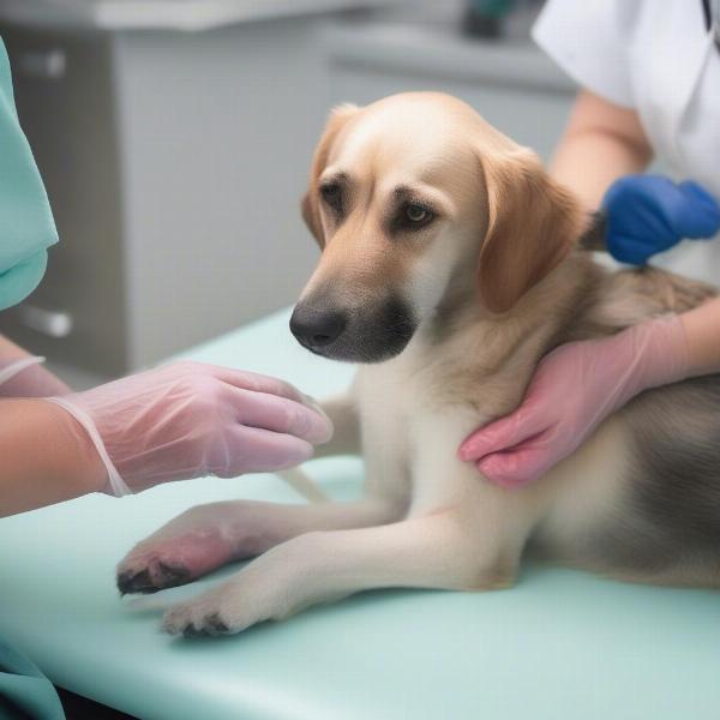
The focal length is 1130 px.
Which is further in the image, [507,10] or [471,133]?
[507,10]

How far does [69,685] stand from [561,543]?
434 millimetres

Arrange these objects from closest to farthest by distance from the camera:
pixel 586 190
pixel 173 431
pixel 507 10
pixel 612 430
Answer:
pixel 173 431, pixel 612 430, pixel 586 190, pixel 507 10

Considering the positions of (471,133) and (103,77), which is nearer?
(471,133)

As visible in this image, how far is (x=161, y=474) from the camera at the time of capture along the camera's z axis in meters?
0.85

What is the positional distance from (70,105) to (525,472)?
5.02 ft

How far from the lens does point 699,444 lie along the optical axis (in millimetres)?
979

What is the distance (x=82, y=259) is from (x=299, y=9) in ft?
2.23

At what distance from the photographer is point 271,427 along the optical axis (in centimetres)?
90

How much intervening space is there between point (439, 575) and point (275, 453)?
0.57ft

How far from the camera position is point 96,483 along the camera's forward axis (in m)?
0.83

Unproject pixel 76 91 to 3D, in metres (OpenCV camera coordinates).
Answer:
(-0.54, -0.51, 2.15)

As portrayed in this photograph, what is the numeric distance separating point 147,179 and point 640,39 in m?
1.16

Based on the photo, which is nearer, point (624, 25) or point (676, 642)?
point (676, 642)

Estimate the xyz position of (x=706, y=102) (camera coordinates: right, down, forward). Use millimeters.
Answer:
(367, -273, 1202)

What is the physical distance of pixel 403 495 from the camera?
3.41 ft

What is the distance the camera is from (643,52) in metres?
1.26

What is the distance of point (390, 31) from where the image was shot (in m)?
2.49

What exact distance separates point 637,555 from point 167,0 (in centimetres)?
149

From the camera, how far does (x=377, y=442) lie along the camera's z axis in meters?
1.04

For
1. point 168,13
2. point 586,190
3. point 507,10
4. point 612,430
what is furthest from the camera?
point 507,10

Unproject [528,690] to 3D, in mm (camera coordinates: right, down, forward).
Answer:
(123, 241, 826)

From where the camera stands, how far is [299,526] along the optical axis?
1005mm
